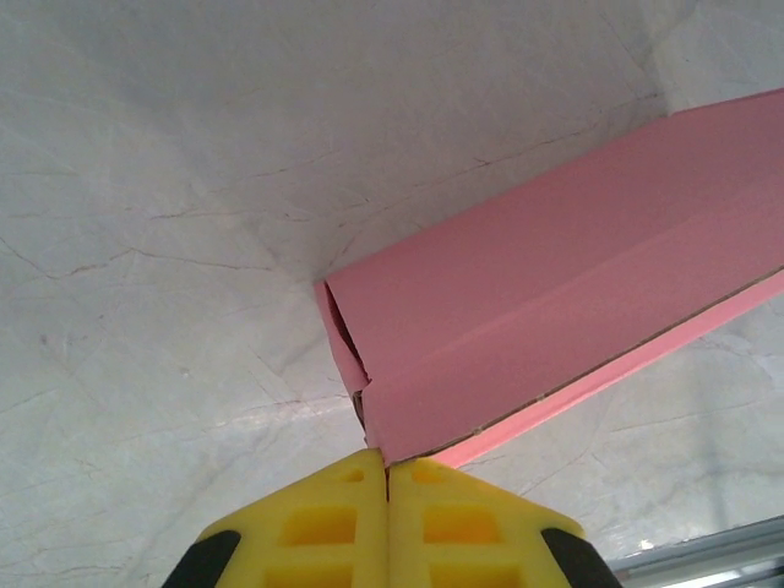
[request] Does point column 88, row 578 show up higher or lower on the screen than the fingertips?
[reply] Lower.
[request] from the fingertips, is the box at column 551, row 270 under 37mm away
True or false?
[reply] False.
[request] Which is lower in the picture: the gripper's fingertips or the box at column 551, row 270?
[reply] The gripper's fingertips.
